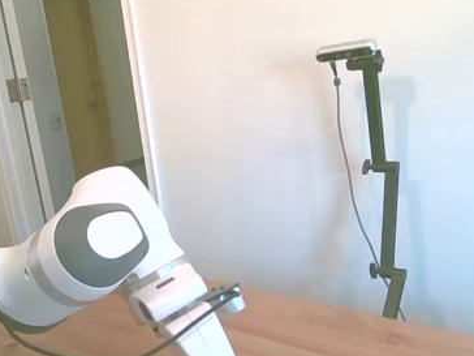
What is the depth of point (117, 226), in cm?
50.9
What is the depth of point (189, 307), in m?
0.514
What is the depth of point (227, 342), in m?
0.493
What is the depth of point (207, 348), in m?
0.489
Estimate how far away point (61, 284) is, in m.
0.484
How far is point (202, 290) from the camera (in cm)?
51.2
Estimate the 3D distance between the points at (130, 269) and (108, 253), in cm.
3.5
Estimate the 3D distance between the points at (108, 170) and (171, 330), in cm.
19.0
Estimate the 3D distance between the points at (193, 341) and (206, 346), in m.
0.013
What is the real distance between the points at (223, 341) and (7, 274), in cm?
23.4
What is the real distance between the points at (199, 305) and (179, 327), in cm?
3.1
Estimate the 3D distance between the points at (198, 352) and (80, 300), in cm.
12.6
